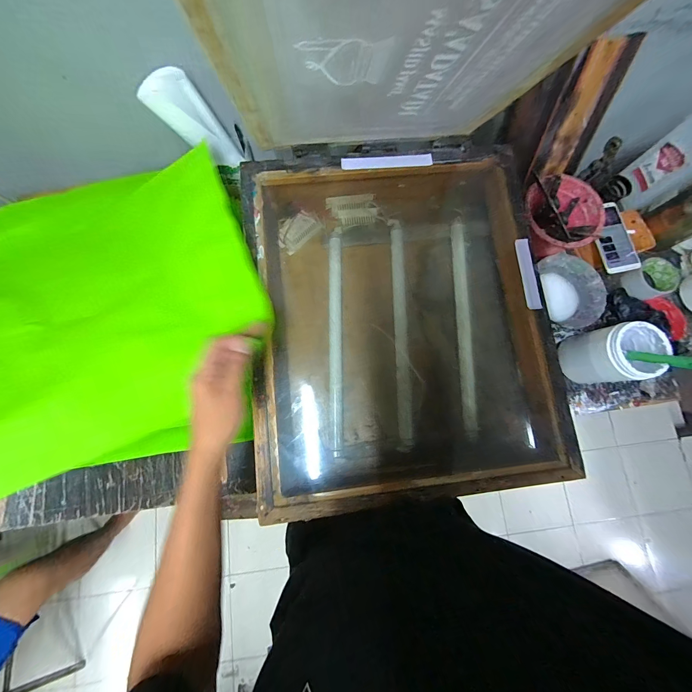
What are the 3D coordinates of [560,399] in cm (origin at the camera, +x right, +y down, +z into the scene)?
(35.2, 8.8, 47.6)

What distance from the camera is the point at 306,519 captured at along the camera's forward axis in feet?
1.39

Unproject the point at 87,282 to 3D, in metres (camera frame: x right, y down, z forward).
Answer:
(-0.426, -0.105, 0.480)

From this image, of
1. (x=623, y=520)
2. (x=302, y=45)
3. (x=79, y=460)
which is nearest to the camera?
(x=302, y=45)

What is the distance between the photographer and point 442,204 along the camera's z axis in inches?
25.64

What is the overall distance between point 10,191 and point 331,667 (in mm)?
1092

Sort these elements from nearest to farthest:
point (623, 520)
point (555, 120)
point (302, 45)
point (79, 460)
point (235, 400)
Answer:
point (302, 45), point (235, 400), point (79, 460), point (555, 120), point (623, 520)

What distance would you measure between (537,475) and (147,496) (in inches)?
27.33

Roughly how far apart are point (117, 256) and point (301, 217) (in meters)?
0.34

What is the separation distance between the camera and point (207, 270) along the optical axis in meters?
0.50

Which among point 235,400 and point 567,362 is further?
point 567,362

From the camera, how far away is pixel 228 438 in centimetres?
31.9

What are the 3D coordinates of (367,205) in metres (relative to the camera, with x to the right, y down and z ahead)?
(0.045, -0.298, 0.616)

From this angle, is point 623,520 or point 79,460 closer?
point 79,460

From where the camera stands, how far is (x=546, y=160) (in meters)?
0.61

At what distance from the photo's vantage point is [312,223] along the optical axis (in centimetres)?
61.0

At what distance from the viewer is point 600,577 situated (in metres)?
1.16

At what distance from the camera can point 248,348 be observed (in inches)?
13.51

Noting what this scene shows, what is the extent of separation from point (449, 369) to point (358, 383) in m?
0.20

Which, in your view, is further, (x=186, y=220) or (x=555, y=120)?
(x=555, y=120)

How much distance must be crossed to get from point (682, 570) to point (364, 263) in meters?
1.88

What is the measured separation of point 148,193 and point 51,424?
1.333ft

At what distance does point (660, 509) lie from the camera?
48.59 inches
